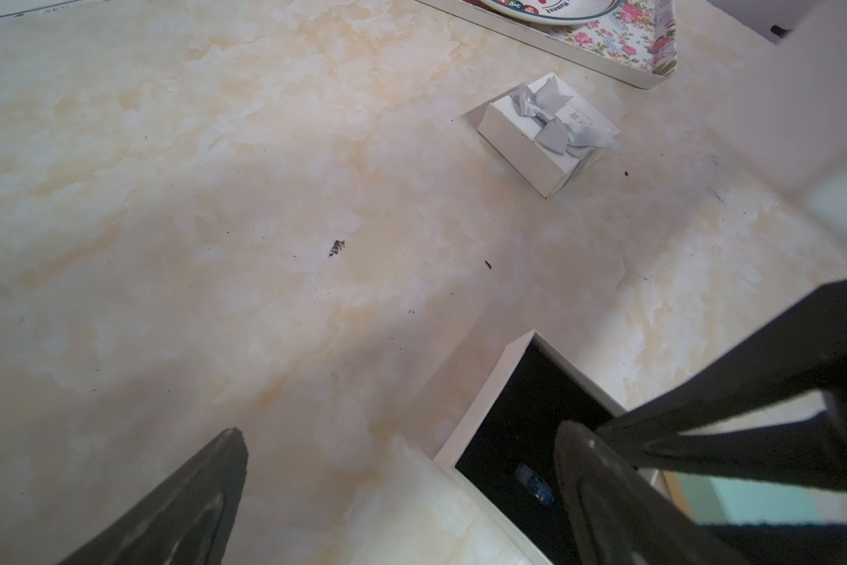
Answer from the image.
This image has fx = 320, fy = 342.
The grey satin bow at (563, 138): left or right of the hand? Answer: right
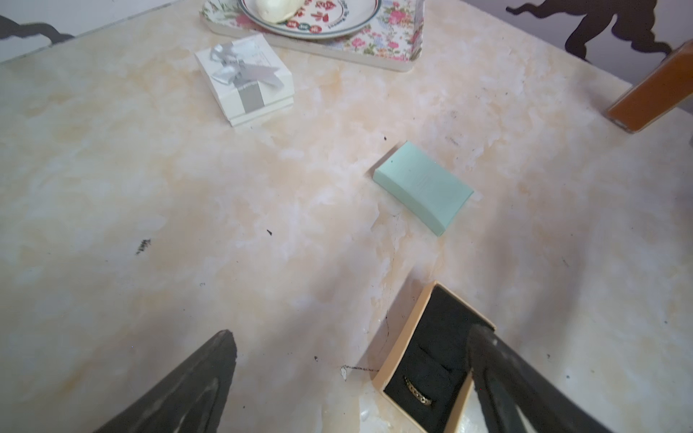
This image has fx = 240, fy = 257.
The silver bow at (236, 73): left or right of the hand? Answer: left
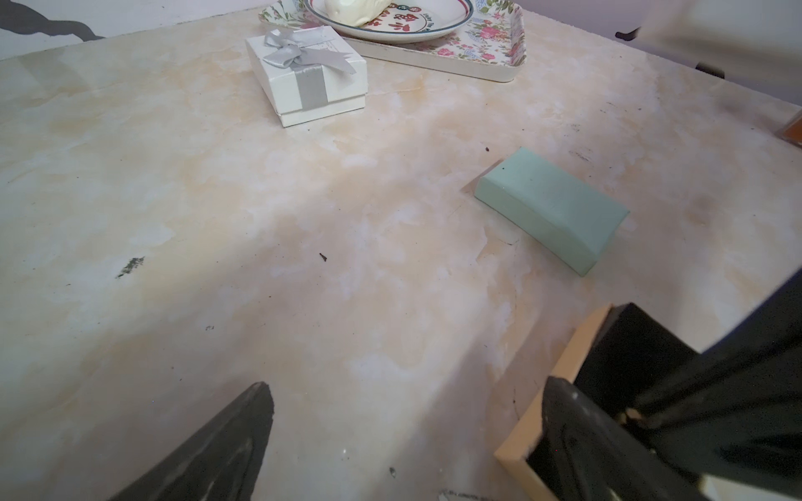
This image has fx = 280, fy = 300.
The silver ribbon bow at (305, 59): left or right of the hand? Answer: left
